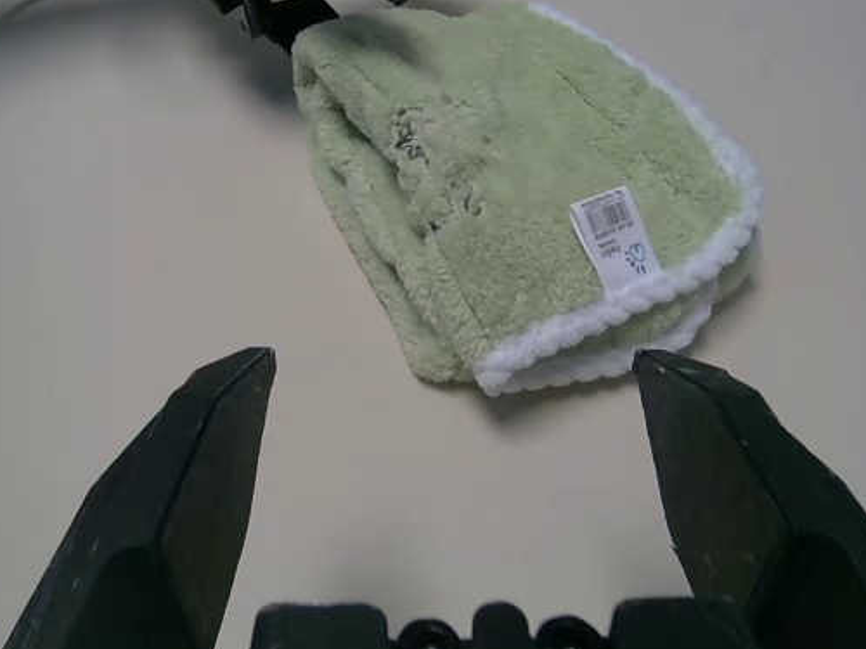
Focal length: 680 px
width check, the towel vs 7 in: is it wider Answer: No
What is the depth value of the towel? Answer: 8.5 in
At what distance from the camera does the small white sewn-in label appear? Answer: 8.5 in
